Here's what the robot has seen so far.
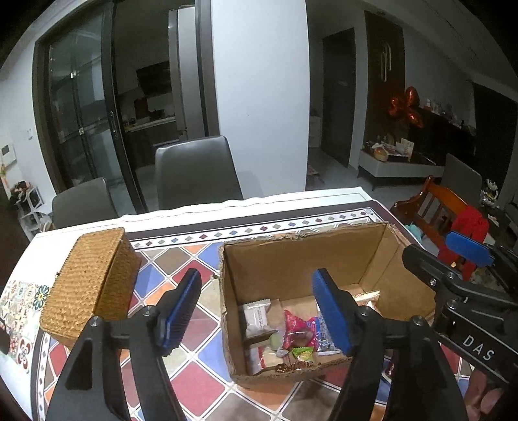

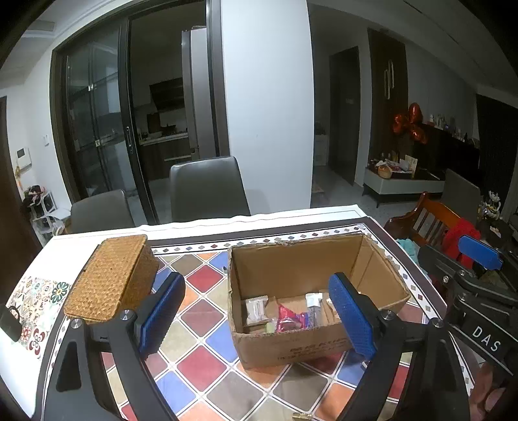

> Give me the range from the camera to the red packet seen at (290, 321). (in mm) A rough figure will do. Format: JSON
{"result_mm": 300}
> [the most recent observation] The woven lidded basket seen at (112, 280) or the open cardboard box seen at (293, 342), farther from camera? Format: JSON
{"result": "woven lidded basket"}
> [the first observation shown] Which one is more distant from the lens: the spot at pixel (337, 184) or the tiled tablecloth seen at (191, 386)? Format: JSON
{"result": "spot at pixel (337, 184)"}
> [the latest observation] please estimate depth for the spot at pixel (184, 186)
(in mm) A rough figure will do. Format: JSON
{"result_mm": 974}
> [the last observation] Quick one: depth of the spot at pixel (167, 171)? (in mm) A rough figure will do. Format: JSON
{"result_mm": 3155}
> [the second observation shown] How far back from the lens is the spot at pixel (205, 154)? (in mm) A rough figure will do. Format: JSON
{"result_mm": 1439}
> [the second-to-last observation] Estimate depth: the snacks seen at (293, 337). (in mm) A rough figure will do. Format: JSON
{"result_mm": 232}
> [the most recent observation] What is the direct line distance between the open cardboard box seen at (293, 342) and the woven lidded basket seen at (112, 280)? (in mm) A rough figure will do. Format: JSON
{"result_mm": 352}
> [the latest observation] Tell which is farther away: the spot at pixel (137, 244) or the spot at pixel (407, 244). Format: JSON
{"result": "spot at pixel (407, 244)"}
